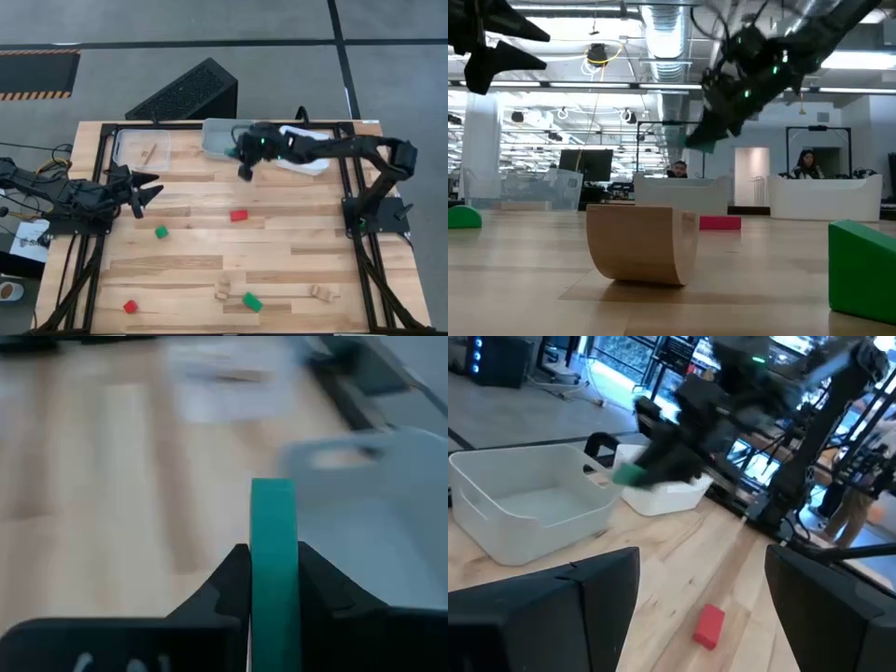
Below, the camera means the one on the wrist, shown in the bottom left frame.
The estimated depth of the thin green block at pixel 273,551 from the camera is 8.8 cm.
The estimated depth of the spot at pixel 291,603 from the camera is 7.8 cm.
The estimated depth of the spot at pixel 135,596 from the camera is 23.4 cm.
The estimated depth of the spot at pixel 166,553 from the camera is 25.5 cm.
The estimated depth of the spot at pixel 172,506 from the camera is 28.3 cm.
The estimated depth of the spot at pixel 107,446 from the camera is 32.5 cm.
